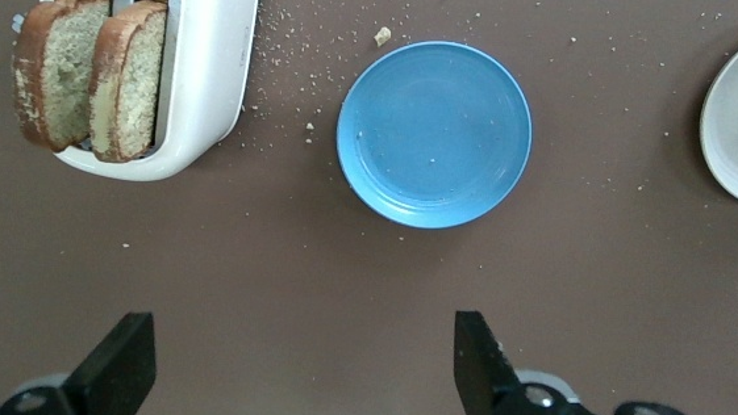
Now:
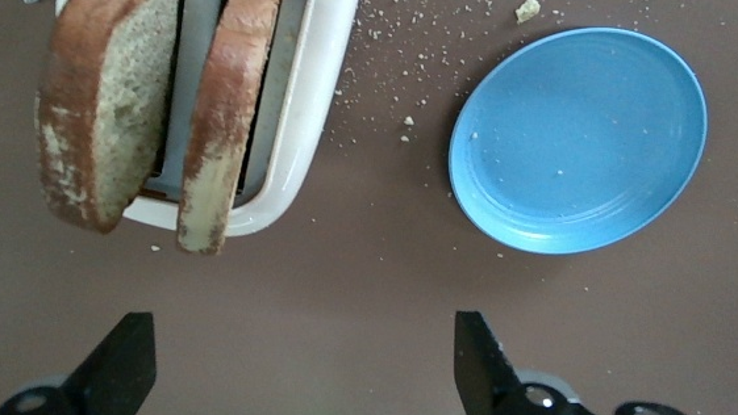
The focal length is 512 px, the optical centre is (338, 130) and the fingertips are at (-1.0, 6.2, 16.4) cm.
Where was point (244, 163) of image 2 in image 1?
[154, 125]
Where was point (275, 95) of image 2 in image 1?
[169, 76]
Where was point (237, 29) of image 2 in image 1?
[122, 19]
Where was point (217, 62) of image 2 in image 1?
[105, 31]
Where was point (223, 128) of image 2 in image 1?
[107, 64]
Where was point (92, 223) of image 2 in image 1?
[44, 137]
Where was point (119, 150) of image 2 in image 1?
[62, 97]
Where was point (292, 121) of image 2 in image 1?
[179, 90]
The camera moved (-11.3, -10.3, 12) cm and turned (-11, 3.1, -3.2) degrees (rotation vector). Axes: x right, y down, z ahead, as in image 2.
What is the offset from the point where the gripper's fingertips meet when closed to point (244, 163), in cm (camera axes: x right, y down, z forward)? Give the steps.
Same point in image 1: (154, 125)
Lens distortion: small
With the camera's turn undone = (154, 125) rotated by (11, -3.1, 3.2) degrees = (121, 12)
Parallax in y = 12 - 163 = -151 px
Pixels from centre = 12 - 130 = -118 px
Depth = (focal length * move down - pixels from centre * move ahead) / parallax = (512 * (-10.3) - (-118) * 12) / (-151) = (-5273.6 - (-1416)) / (-151) = -3857.6 / (-151) = 25.5 cm
Right of the camera = (x - centre x) * depth / focal length = (244 - 338) * 25.5 / 512 = -4.7 cm
Down from the camera = (y - centre y) * depth / focal length = (163 - 130) * 25.5 / 512 = 1.6 cm
From the fingertips = (right, down, depth) - fingertips = (-4.7, 1.6, 25.5) - (-1.0, 6.2, 16.4) = (-3.7, -4.6, 9.1) cm
Between the fingers? no
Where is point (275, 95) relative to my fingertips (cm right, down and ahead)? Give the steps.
Same point in image 1: (169, 76)
Lens distortion: small
With the camera's turn undone = (169, 76) rotated by (11, -3.1, 3.2) degrees = (136, -40)
Parallax in x = 136 - 275 = -139 px
Pixels from centre = 136 - 338 = -202 px
Depth = (focal length * move right - pixels from centre * move ahead) / parallax = (512 * (-11.3) - (-202) * 12) / (-139) = (-5785.6 - (-2424)) / (-139) = -3361.6 / (-139) = 24.2 cm
Right of the camera = (x - centre x) * depth / focal length = (275 - 338) * 24.2 / 512 = -3.0 cm
Down from the camera = (y - centre y) * depth / focal length = (95 - 130) * 24.2 / 512 = -1.7 cm
From the fingertips = (right, down, depth) - fingertips = (-3.0, -1.7, 24.2) - (-1.0, 6.2, 16.4) = (-2.0, -7.9, 7.8) cm
Between the fingers? no
